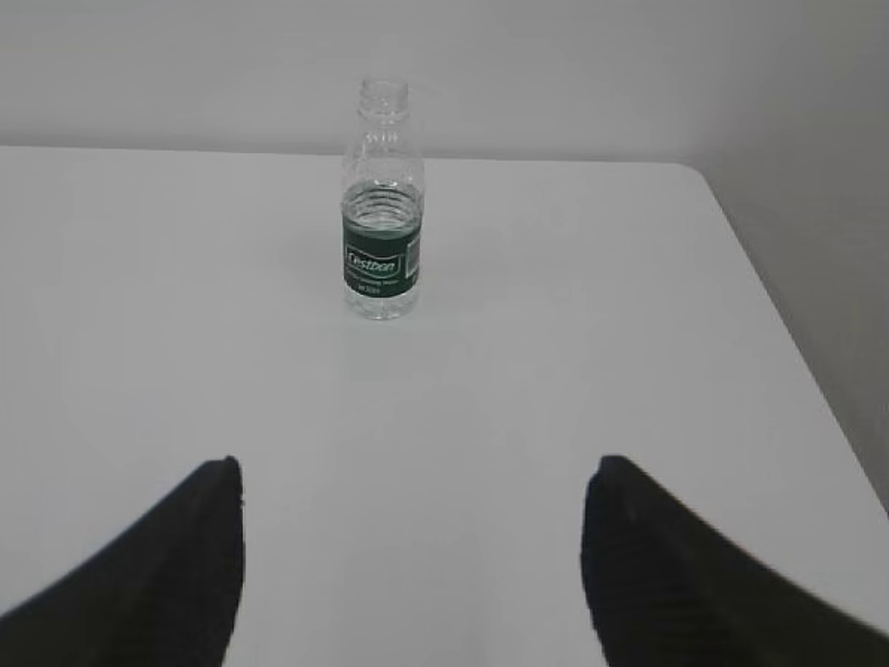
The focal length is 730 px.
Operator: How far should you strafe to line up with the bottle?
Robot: 13 millimetres left.
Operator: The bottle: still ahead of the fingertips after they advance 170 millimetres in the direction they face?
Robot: Yes.
